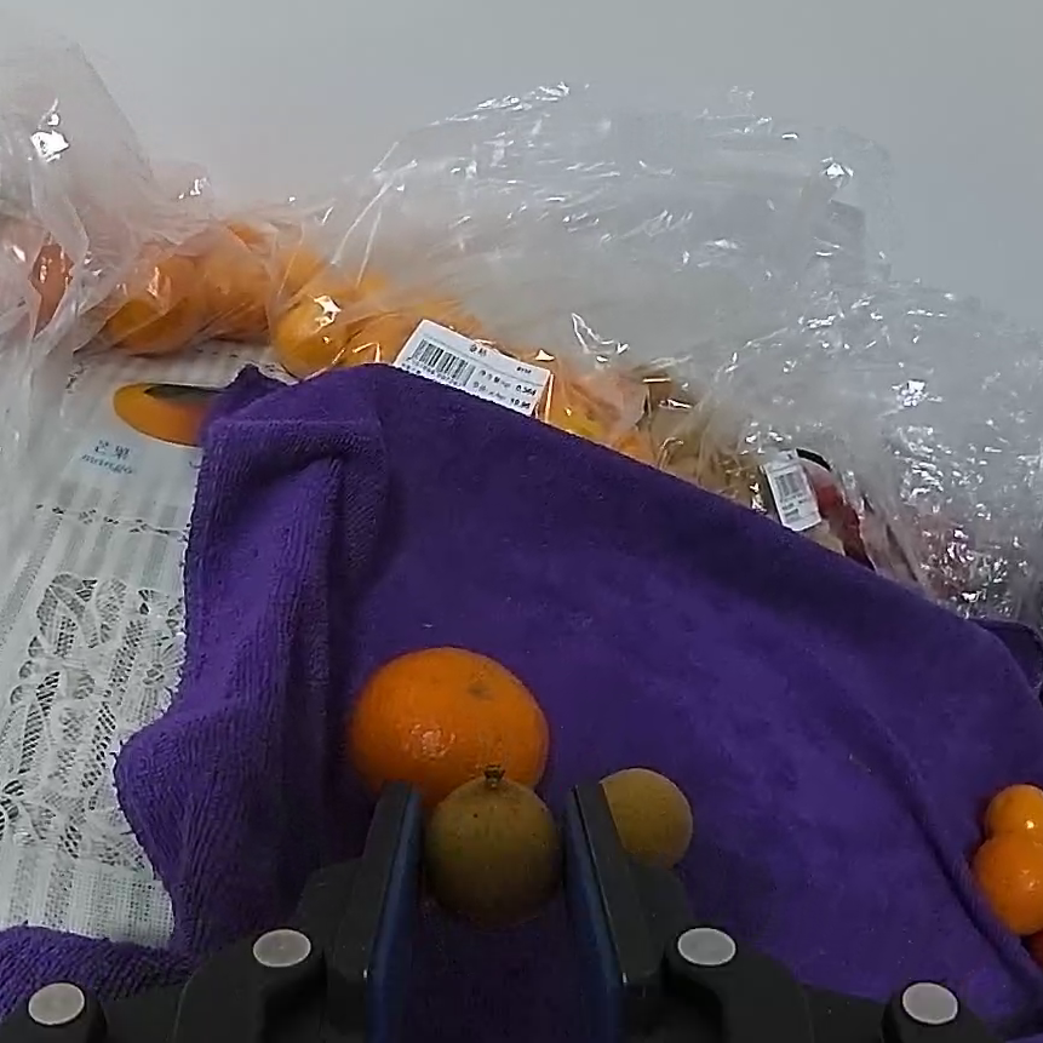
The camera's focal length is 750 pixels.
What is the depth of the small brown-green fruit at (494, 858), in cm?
12.0
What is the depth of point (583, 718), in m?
0.203
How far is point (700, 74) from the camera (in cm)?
29.7
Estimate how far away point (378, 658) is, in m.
0.188
